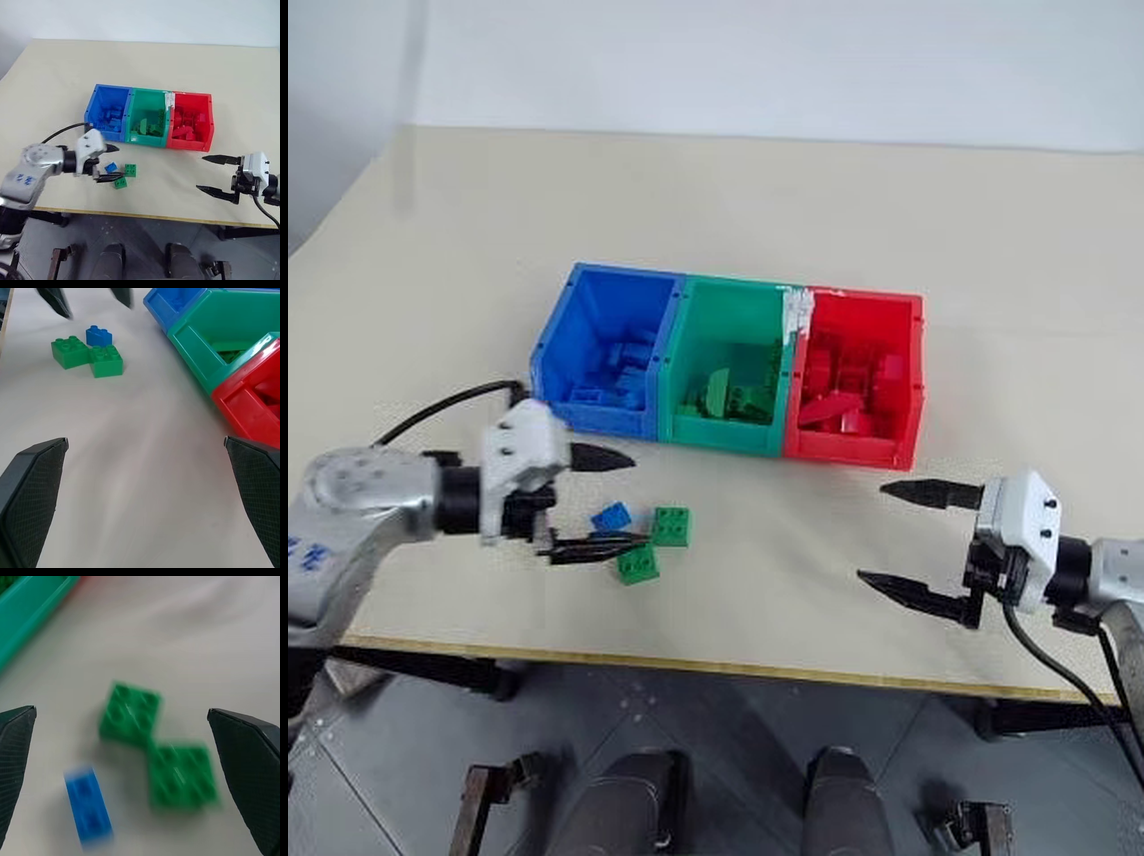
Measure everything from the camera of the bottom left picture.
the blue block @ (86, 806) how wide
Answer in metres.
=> 0.016 metres.
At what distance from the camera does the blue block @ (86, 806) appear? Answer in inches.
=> 5.0 inches.
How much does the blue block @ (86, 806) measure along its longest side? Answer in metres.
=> 0.036 metres.
